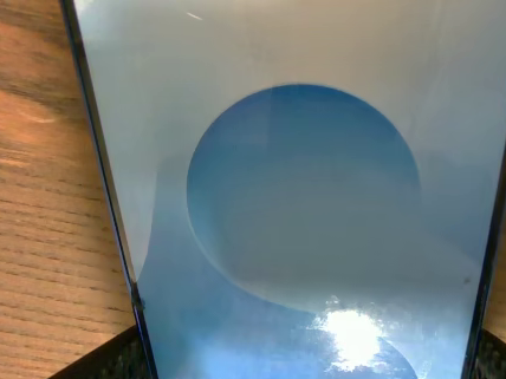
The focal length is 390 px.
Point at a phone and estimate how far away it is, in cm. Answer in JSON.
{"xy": [306, 119], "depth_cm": 7.0}
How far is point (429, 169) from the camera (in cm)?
7.4
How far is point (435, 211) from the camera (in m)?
0.08
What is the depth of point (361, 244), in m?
0.08
